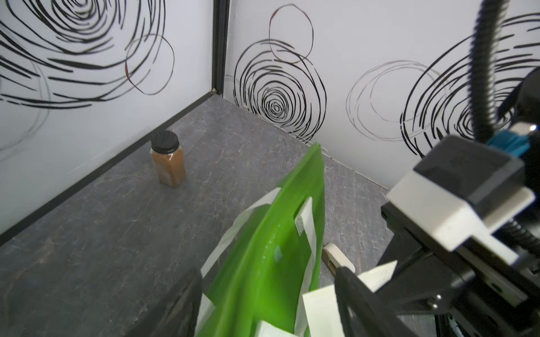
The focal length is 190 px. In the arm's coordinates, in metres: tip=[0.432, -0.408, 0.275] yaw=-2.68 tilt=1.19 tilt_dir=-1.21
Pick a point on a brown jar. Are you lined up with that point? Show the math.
Brown jar: at (167, 155)
Where the gripper would land, going straight down: (226, 320)
Error right in the image ≈ -0.139 m
Error up in the image ≈ 0.210 m
Image right, in the arm's axes = (cos(yaw), sin(yaw)) = (cos(-2.68), sin(-2.68)) = (-0.895, -0.445)
Image up, in the arm's axes = (-sin(yaw), cos(yaw)) = (0.445, -0.895)
Move = error right * image right + error up * image up = -0.139 * (-0.895, -0.445) + 0.210 * (0.445, -0.895) = (0.218, -0.126) m
New position = tip + move = (0.432, -0.408) + (0.218, -0.126) = (0.650, -0.534) m
Distance to move = sqrt(0.218^2 + (-0.126)^2) = 0.252 m
Lined up (within 0.02 m)? 0.252 >= 0.02, so no
